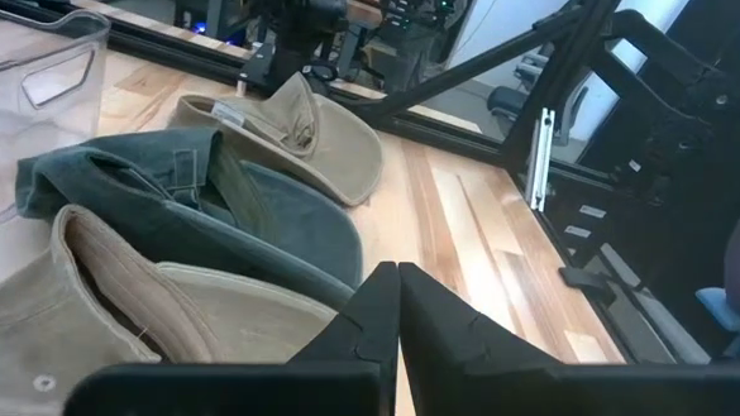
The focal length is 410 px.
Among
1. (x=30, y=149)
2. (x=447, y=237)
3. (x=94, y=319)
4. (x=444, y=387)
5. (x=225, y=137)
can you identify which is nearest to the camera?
(x=444, y=387)

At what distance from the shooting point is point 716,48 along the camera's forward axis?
80.47 inches

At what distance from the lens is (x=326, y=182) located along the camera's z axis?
0.379 meters

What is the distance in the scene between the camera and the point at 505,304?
14.73 inches

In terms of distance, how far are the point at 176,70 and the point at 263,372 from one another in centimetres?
62.7

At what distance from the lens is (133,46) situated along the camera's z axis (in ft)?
1.830

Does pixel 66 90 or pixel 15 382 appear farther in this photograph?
pixel 66 90

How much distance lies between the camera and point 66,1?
58.9cm

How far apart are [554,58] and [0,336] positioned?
64.5cm

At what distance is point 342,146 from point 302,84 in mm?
99

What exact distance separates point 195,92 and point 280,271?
397 mm

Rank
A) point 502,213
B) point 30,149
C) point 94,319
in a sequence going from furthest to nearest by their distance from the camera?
1. point 502,213
2. point 30,149
3. point 94,319

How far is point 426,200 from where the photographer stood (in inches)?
19.25

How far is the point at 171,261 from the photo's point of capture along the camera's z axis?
21.3 cm

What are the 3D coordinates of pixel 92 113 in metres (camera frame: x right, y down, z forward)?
(-0.235, -0.080, 0.341)

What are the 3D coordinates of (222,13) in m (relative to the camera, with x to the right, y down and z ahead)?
(-0.699, -0.919, 1.917)

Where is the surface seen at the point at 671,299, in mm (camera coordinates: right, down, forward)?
(1527, 462, 2083)

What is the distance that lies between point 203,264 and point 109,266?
0.044 metres

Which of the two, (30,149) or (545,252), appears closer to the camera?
(30,149)

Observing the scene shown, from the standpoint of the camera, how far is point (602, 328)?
1.285 feet

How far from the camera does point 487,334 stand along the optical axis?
2.63 inches

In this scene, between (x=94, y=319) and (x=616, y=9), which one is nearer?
(x=94, y=319)

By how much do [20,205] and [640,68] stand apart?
0.727 m
